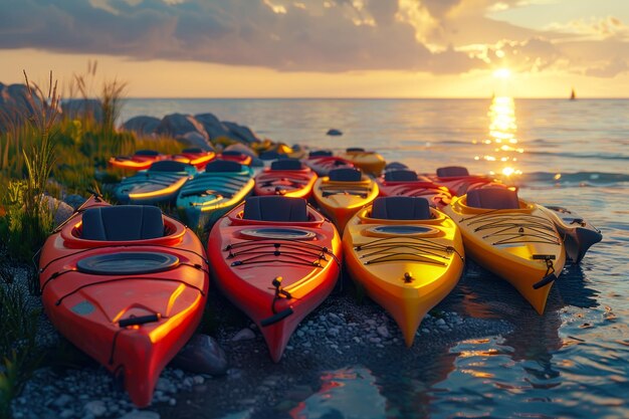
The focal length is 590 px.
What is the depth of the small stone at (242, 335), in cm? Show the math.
Endpoints: (231, 339), (255, 336)
Actual size ~ 26.4 cm
Size in pixels = sqrt((255 - 231)**2 + (339 - 336)**2) = 24 px
Distance from the camera = focal length * actual size / size in pixels = 590 * 26.4 / 24 = 649.0 cm
